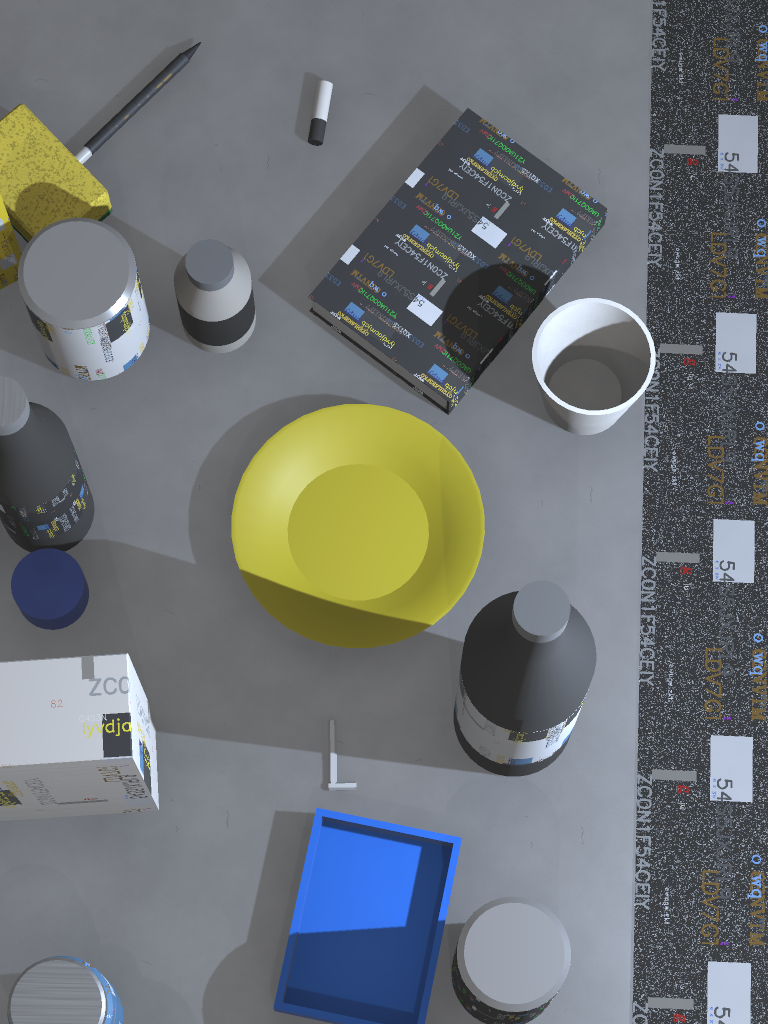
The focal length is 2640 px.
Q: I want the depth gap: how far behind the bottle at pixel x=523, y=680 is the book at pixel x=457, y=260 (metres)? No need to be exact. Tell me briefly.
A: Around 0.3m deeper.
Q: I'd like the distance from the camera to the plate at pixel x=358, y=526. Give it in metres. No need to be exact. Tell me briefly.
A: Estimated at 1.7m.
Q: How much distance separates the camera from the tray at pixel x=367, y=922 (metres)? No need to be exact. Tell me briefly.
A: About 1.6m.
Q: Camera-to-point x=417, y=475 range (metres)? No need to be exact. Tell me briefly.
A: 1.7m.
